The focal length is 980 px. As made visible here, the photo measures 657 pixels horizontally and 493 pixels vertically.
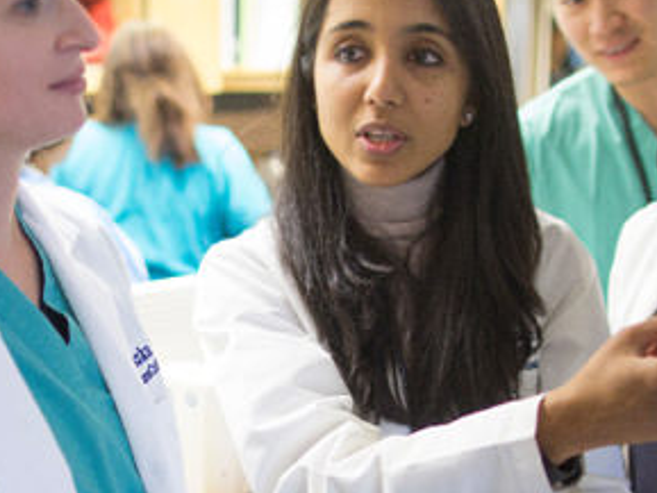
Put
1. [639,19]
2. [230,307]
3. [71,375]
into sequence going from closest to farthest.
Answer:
1. [71,375]
2. [230,307]
3. [639,19]

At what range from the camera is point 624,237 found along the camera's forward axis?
1487 mm

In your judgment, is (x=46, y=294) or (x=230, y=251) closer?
(x=46, y=294)

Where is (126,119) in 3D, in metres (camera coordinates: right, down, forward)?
(-0.66, -0.41, 3.23)

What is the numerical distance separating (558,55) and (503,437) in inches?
161

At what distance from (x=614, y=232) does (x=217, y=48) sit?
212cm

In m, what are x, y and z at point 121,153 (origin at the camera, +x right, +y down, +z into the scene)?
(-0.66, -0.30, 3.19)

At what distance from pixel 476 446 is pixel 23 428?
1.49 ft

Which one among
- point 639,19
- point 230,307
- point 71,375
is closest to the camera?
point 71,375

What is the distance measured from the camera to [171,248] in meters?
3.22

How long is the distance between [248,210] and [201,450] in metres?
1.38

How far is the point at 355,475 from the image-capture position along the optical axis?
105 centimetres

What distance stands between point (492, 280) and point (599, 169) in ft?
2.95

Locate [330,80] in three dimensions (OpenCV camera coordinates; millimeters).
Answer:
(3, -209, 1254)

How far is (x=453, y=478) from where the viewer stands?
1023 mm

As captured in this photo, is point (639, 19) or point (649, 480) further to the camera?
point (639, 19)

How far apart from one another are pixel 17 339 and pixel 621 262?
89 cm

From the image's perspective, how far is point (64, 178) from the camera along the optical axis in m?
3.25

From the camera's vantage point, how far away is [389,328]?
1268 mm

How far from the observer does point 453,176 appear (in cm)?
134

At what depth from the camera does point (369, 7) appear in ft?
4.00

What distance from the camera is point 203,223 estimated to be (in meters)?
3.26

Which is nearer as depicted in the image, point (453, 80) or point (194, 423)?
point (453, 80)
